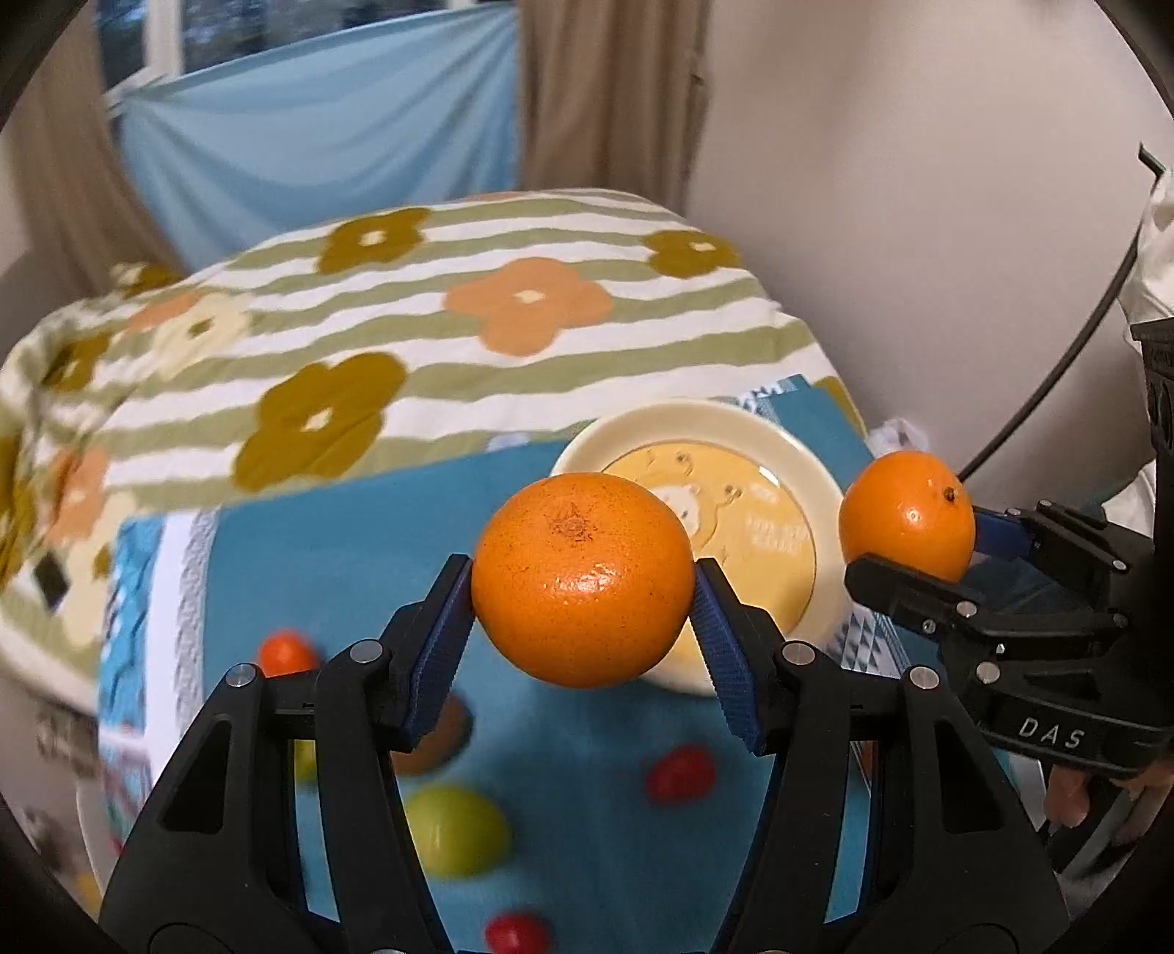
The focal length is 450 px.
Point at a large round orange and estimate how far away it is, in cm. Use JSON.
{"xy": [580, 564], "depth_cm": 9.7}
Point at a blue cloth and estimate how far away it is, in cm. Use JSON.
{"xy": [442, 127], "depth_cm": 105.4}
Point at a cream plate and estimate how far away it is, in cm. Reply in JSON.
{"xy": [756, 501], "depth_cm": 29.6}
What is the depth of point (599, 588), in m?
0.095
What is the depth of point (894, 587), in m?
0.113
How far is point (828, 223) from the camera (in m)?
0.778
